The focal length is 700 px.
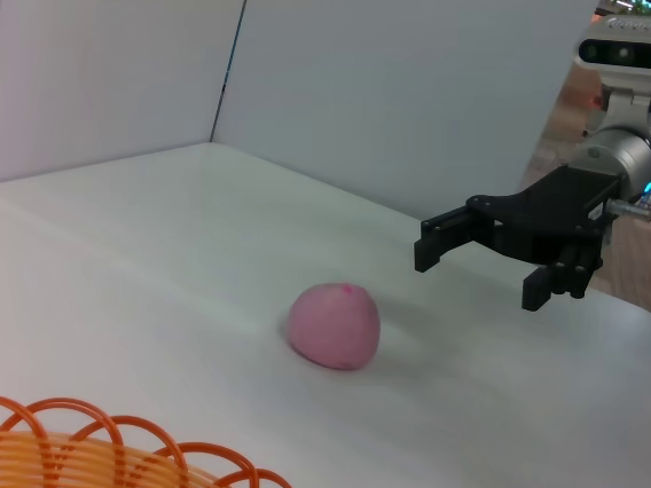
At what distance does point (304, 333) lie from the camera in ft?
1.52

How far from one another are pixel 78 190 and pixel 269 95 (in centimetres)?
33.9

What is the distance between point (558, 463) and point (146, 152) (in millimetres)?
550

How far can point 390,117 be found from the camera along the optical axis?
2.808 ft

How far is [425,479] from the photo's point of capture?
389 millimetres

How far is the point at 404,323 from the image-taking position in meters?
0.57

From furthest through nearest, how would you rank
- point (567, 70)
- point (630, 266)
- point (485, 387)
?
point (630, 266)
point (567, 70)
point (485, 387)

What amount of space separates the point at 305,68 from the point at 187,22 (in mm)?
166

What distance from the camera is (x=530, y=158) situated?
0.82 metres

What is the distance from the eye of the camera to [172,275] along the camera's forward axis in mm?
527

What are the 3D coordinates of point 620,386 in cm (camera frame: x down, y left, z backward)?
(11.7, -24.1, -58.4)

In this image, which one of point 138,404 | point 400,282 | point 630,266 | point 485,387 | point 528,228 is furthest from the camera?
point 630,266

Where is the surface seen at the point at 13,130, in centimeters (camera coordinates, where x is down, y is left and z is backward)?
(-9.6, 26.3, -58.7)

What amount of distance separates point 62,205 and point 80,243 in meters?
0.07

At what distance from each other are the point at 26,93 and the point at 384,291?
34.9 cm

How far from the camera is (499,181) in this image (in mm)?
838

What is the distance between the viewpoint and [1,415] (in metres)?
0.33

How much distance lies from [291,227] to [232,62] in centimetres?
29.9

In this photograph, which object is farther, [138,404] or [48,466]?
[138,404]

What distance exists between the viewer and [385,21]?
0.83m

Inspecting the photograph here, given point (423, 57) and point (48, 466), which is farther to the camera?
point (423, 57)

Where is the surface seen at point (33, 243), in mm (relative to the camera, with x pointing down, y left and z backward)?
(0, 213, -507)

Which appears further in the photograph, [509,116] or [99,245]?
[509,116]
